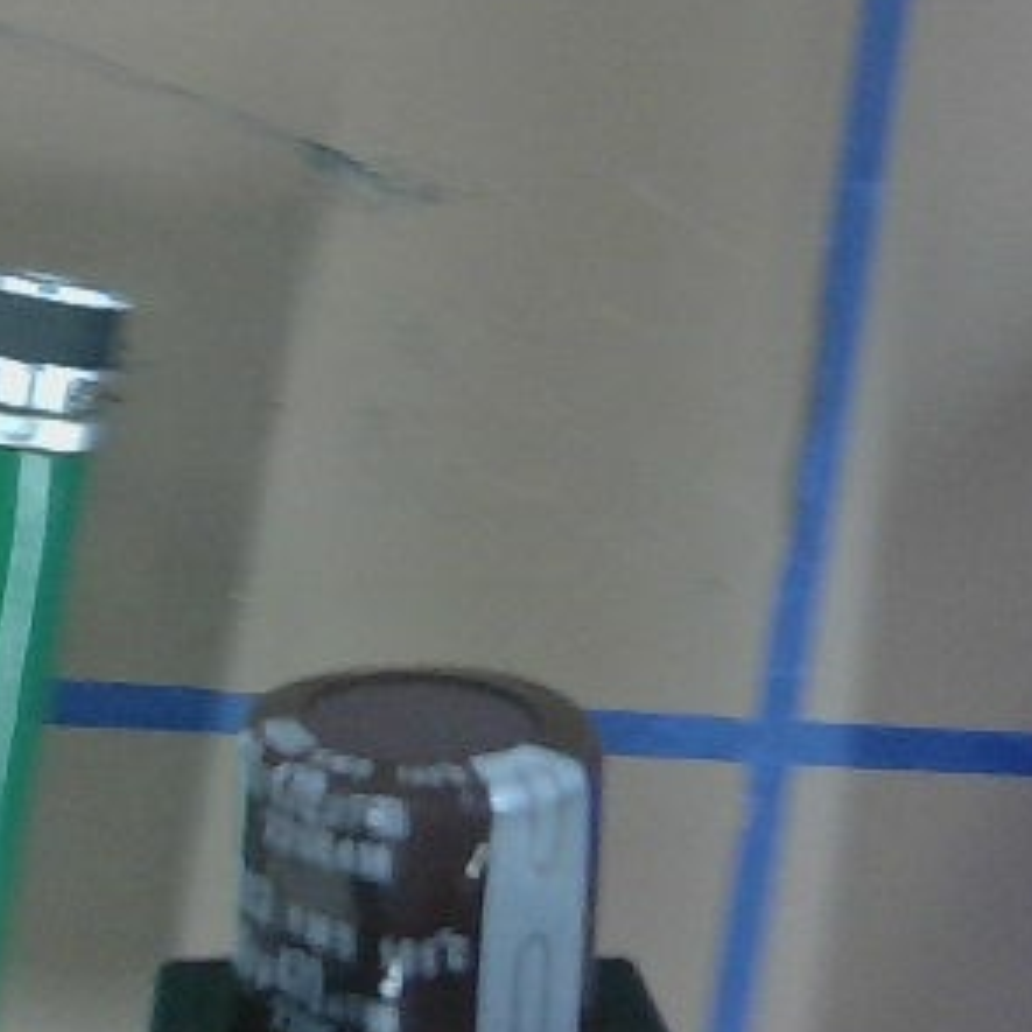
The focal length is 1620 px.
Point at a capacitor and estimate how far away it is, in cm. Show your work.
Position in the image: (418, 799)
Opposite edges: (239, 983), (589, 983)
Size in pixels = 589 − 239 = 350 px
Real size ≈ 2.8 cm
Depth = focal length × real size ÷ size in pixels = 1620 × 2.8 ÷ 350 = 13.0 cm
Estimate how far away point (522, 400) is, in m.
0.33
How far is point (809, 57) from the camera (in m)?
0.32
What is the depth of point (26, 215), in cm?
31.2
